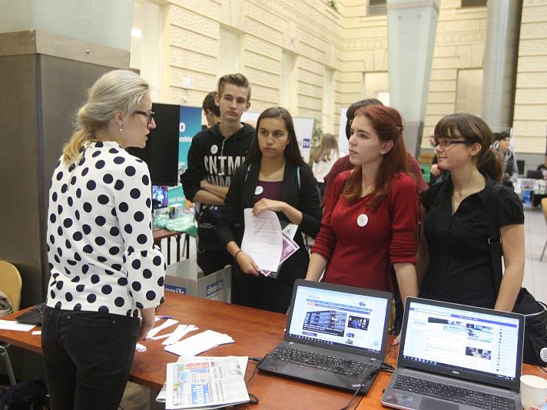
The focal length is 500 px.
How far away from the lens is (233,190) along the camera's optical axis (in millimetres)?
2394

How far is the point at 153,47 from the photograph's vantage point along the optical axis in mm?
7823

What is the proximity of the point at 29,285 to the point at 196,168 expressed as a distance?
42.0 inches

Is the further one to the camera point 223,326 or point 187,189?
point 187,189

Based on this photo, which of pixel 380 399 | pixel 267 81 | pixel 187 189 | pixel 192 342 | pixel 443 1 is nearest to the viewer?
pixel 380 399

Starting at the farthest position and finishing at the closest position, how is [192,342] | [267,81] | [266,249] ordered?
[267,81], [266,249], [192,342]

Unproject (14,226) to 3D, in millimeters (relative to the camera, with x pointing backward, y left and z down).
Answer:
(-2577, 1356, 111)

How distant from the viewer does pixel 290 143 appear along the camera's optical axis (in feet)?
7.67

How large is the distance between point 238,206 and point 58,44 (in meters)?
1.16

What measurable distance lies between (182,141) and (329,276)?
366 centimetres

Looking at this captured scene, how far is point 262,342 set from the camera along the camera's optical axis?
6.00 feet

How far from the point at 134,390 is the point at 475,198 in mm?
2106

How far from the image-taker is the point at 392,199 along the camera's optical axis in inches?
72.2

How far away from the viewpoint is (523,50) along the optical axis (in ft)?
37.7

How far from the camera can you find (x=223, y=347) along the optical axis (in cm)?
179

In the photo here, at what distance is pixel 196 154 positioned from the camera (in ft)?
9.09

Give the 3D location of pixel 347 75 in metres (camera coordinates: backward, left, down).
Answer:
(-15.41, -2.28, -3.98)

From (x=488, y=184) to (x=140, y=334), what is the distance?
4.29ft

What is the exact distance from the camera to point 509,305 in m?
1.75

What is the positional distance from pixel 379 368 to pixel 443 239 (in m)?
0.54

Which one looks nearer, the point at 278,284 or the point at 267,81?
the point at 278,284

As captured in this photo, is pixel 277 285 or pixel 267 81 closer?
pixel 277 285

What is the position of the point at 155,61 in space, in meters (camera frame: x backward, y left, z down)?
(-7.84, 1.86, -2.26)
